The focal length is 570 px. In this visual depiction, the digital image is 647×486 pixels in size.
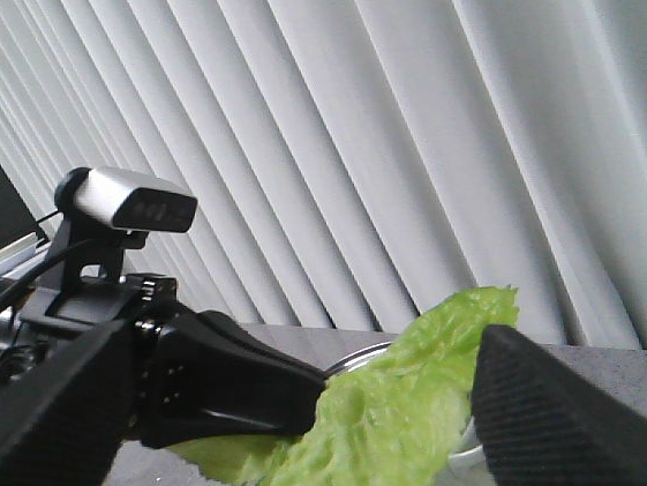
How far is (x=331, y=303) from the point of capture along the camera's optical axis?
1.13 m

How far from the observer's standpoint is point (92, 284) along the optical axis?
27.5 centimetres

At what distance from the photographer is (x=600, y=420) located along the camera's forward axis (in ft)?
0.27

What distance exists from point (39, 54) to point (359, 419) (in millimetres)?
1341

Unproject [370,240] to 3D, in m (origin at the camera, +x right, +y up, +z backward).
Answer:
(0.079, 0.004, -0.952)

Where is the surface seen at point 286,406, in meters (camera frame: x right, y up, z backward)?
(-0.016, -0.070, -0.246)

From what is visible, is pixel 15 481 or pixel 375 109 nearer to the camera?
pixel 15 481

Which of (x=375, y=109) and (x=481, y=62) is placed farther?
(x=375, y=109)

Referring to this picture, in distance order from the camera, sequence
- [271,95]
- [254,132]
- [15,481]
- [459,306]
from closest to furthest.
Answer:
[15,481] → [459,306] → [271,95] → [254,132]

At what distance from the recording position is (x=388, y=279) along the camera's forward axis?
978 millimetres

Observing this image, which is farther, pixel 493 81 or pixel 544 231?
pixel 544 231

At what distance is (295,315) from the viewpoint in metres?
1.29

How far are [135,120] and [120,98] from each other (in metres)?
0.05

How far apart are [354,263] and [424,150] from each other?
0.31m

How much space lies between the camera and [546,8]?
1.929 ft

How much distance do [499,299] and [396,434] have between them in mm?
64

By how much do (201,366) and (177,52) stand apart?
2.784 ft

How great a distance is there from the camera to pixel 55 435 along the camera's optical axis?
8.8 centimetres

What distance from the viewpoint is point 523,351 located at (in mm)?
105

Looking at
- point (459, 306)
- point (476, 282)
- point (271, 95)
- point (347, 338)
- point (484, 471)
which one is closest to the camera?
point (459, 306)

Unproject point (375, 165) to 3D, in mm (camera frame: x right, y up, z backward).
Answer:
(77, 115, -846)

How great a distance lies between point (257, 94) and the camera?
36.41 inches

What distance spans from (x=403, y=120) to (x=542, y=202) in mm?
223
